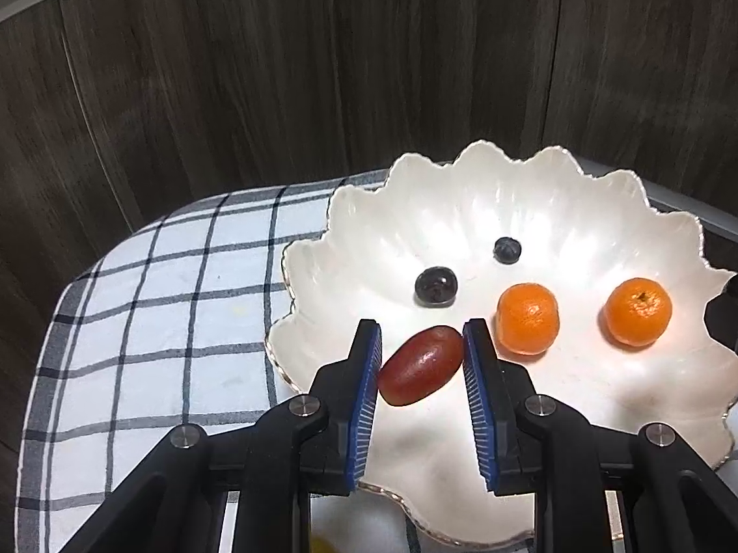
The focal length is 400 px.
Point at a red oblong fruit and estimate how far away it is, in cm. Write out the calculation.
Location: (427, 360)
Edge pixels: (386, 402), (457, 331)
Size in pixels = √((457 - 386)² + (402 - 331)²) = 100 px
Real size ≈ 2.9 cm
Distance from the camera = focal length · real size / size in pixels = 400 · 2.9 / 100 = 11.6 cm
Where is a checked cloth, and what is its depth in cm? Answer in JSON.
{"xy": [152, 345], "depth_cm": 23.8}
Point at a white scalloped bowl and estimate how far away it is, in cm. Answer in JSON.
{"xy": [589, 234], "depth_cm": 29.5}
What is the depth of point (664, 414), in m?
0.183
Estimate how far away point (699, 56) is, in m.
0.357
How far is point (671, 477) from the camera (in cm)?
4.9
